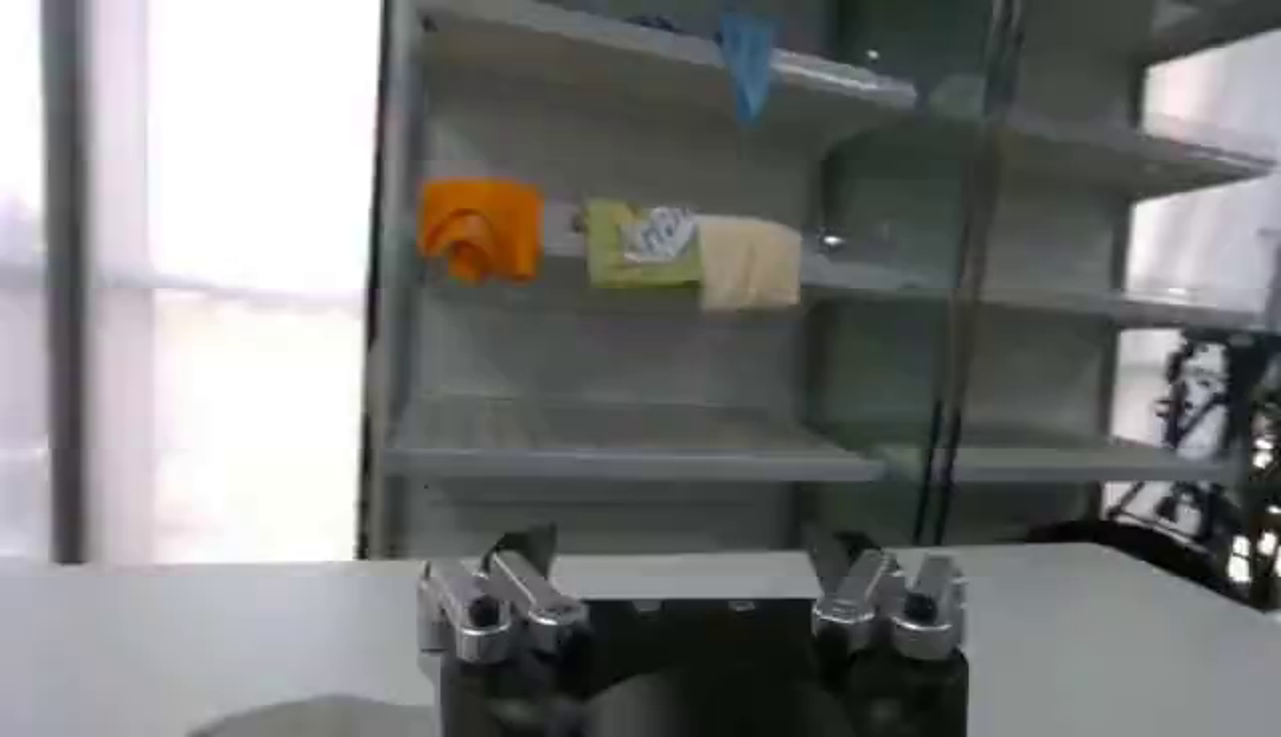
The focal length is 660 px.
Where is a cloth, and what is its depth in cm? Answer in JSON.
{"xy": [477, 213], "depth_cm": 100.5}
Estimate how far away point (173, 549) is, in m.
1.52
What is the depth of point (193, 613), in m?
0.41
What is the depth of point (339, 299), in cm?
151.6
